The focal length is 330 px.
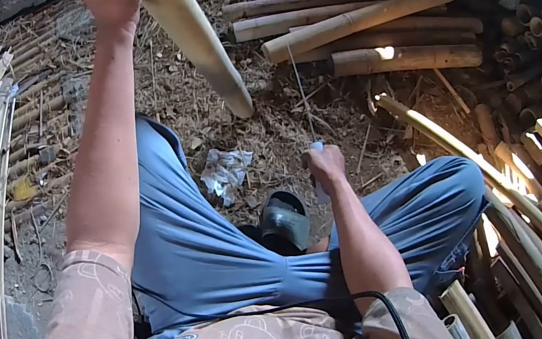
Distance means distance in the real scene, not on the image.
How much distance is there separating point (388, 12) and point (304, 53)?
39.8 centimetres

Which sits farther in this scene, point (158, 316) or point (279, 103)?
point (279, 103)

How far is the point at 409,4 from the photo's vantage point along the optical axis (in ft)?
3.527

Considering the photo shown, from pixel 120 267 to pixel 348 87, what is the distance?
2.945 ft

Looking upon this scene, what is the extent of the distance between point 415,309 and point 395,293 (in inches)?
1.74

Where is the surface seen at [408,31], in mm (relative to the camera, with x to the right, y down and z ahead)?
(523, -490, 1058)

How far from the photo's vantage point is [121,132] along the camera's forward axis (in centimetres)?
34.6

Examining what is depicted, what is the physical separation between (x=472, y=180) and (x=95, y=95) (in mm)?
650

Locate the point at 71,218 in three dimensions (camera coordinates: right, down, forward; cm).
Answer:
(-22.1, 5.6, 31.9)

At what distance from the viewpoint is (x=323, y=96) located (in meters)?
1.013

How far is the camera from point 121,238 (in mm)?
347

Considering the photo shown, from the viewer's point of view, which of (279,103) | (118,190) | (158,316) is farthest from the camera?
(279,103)

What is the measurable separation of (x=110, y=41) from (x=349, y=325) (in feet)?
1.654

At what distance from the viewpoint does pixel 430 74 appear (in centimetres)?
109.8

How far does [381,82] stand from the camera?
3.411 ft

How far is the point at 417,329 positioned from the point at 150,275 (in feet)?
1.291

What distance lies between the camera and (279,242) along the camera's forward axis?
2.477ft

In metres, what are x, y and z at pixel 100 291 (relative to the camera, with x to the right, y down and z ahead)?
(-0.162, 0.120, 0.276)

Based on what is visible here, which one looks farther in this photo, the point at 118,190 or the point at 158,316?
the point at 158,316

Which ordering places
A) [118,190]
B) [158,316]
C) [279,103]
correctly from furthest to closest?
[279,103], [158,316], [118,190]

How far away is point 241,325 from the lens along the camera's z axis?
0.385 meters

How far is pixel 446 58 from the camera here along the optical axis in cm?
104.7
